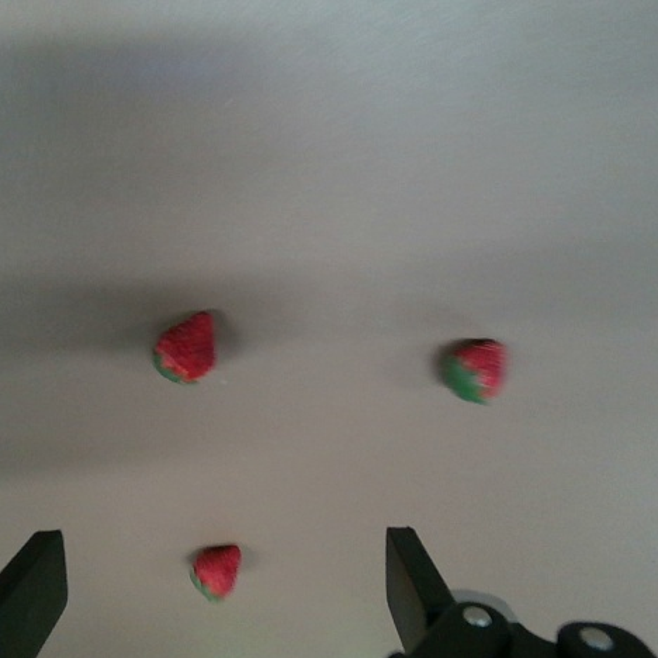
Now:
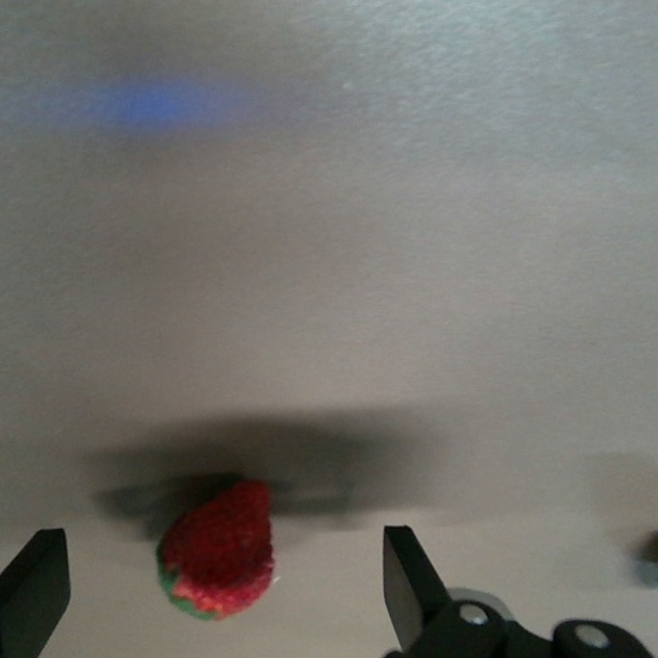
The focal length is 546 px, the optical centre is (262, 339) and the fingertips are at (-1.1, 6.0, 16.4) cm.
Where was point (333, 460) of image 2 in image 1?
[247, 300]
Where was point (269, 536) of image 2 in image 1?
[212, 342]
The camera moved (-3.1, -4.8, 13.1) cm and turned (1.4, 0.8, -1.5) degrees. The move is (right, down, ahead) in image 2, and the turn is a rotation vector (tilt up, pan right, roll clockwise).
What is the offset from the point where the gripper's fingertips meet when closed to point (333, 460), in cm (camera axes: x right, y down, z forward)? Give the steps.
In image 1: (247, 300)
Lens distortion: small
Without the rotation = (247, 300) rotated by (-1.4, -0.8, 1.5) degrees = (240, 313)
Shift in y = 313 − 460 = -147 px
Pixels from centre = 313 − 339 = -26 px
Depth = (focal length × move down − pixels from centre × move ahead) / shift = (546 × (-4.8) − (-26) × 13.1) / (-147) = (-2620.8 − (-340.6)) / (-147) = -2280.2 / (-147) = 15.5 cm
Right of the camera = (x − centre x) × depth / focal length = (333 − 262) × 15.5 / 546 = 2.0 cm
Down from the camera = (y − centre y) × depth / focal length = (460 − 339) × 15.5 / 546 = 3.4 cm
Offset = (right, down, depth) − fingertips = (2.0, 3.4, 15.5) − (-1.1, 6.0, 16.4) = (3.1, -2.6, -0.9) cm
Is that point where the fingertips would close? no
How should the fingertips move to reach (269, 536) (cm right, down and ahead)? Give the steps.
In image 1: (212, 342)
Lens distortion: small
Without the rotation = (212, 342) rotated by (-1.4, -0.8, 1.5) degrees = (204, 354)
Shift in y = 354 − 536 = -182 px
Pixels from centre = 354 − 339 = 15 px
Depth = (focal length × move down − pixels from centre × move ahead) / shift = (546 × (-4.8) − 15 × 13.1) / (-182) = (-2620.8 − 196.5) / (-182) = -2817.3 / (-182) = 15.5 cm
Right of the camera = (x − centre x) × depth / focal length = (269 − 262) × 15.5 / 546 = 0.2 cm
Down from the camera = (y − centre y) × depth / focal length = (536 − 339) × 15.5 / 546 = 5.6 cm
Offset = (right, down, depth) − fingertips = (0.2, 5.6, 15.5) − (-1.1, 6.0, 16.4) = (1.3, -0.4, -0.9) cm
Is that point where the fingertips would close? yes
